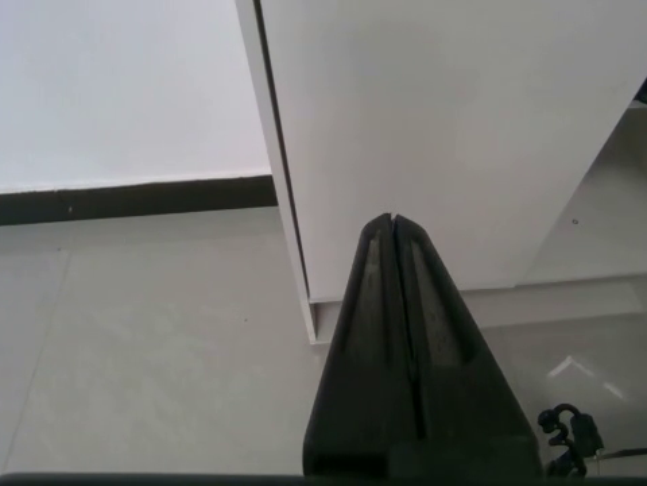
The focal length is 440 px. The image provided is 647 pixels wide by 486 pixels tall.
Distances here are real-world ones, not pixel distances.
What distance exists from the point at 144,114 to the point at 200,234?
209 mm

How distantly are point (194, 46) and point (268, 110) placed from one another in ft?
1.015

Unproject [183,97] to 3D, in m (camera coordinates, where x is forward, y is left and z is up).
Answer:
(0.608, 0.187, 0.195)

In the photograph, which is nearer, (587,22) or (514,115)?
(587,22)

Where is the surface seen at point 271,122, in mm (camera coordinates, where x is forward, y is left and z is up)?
(316, 37, 85)

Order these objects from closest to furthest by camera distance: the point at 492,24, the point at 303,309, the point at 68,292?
the point at 492,24
the point at 303,309
the point at 68,292

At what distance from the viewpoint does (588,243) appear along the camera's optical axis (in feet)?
1.801

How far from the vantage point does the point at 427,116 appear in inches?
12.75

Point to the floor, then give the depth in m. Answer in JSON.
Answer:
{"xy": [104, 351], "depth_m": 0.650}

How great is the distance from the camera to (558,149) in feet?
1.168

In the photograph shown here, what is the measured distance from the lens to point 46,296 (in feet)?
2.302

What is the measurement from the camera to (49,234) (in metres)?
0.762

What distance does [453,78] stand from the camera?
0.299 meters

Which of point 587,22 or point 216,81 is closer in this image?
point 587,22

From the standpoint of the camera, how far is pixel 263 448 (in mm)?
568

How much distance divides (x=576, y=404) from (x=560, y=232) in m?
0.243

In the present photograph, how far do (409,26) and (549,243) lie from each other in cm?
39.6

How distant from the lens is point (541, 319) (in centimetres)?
64.9
